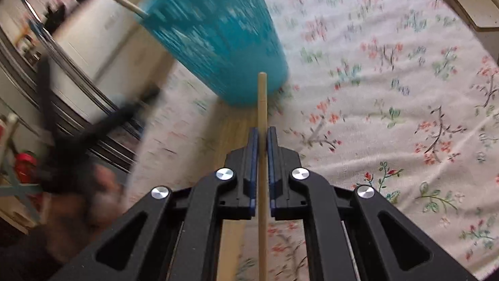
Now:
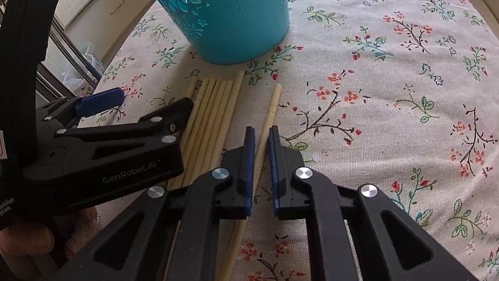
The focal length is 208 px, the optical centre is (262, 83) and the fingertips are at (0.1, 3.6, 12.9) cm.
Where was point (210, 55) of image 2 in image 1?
[233, 104]
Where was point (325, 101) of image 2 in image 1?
[315, 124]
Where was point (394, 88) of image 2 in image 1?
[367, 106]
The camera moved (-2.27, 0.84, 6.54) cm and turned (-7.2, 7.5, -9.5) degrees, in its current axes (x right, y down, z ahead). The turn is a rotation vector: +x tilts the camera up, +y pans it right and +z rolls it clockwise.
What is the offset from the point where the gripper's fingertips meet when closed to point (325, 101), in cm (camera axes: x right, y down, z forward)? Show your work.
In image 1: (315, 124)
Lens distortion: small
Without the rotation = (315, 124) rotated by (7.2, -7.5, 9.5) degrees = (281, 102)
Shift in x = 281 - 325 = -44 px
Pixels from centre = 281 - 262 = 19 px
Depth = (focal length × move right - pixels from centre × move ahead) / shift = (208 × (-2.27) - 19 × 6.54) / (-44) = (-472.16 - 124.26) / (-44) = -596.42 / (-44) = 13.6 cm
Right of the camera = (x - centre x) × depth / focal length = (325 - 262) × 13.6 / 208 = 4.1 cm
Down from the camera = (y - centre y) × depth / focal length = (101 - 83) × 13.6 / 208 = 1.2 cm
From the fingertips = (right, down, depth) - fingertips = (4.1, 1.2, 13.6) - (0.1, 3.6, 12.9) = (4.0, -2.4, 0.7) cm
If I closed now, would that point be between the fingertips? no
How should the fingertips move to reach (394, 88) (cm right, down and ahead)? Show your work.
In image 1: (367, 106)
Lens distortion: too large to triangulate
Depth ≈ 12.6 cm
Right of the camera ≈ 9.4 cm
Down from the camera ≈ 0.4 cm
From the fingertips = (right, down, depth) - fingertips = (9.4, 0.4, 12.6) - (0.1, 3.6, 12.9) = (9.3, -3.2, -0.3) cm
If I closed now, would that point be between the fingertips? no
